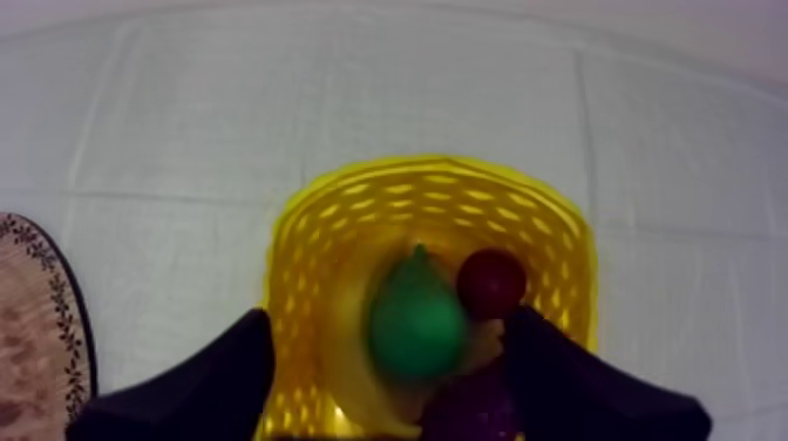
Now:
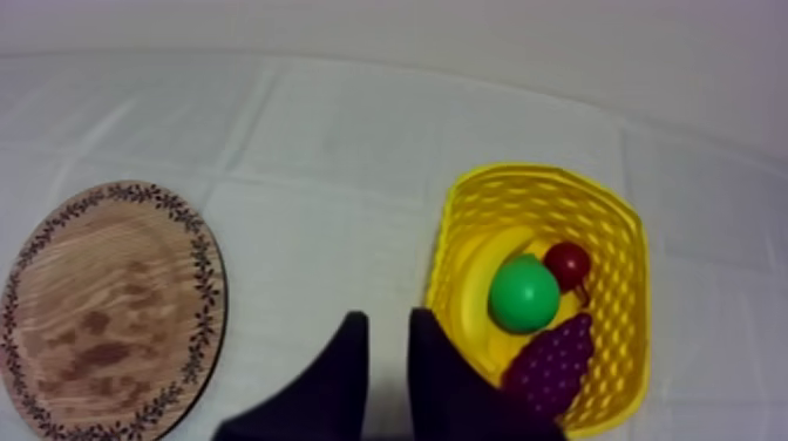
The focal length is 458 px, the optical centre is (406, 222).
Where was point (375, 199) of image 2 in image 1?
[235, 198]
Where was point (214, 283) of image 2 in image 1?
[75, 331]
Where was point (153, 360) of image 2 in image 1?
[41, 420]
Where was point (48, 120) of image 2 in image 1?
out of view
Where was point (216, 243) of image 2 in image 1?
[73, 281]
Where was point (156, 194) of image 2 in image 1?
[12, 226]
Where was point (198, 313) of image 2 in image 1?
[67, 368]
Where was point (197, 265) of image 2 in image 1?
[58, 311]
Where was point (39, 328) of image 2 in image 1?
out of view
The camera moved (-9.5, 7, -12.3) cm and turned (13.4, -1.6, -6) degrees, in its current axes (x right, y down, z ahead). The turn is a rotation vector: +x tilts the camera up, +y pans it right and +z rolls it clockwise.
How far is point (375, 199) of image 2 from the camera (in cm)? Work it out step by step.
Match in image 1: (235, 198)
Lens distortion: too large to triangulate
Depth by eye ≈ 46.4 cm
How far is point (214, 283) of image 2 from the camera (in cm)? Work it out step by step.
Match in image 1: (75, 331)
Lens distortion: too large to triangulate
Depth by eye ≈ 40.0 cm
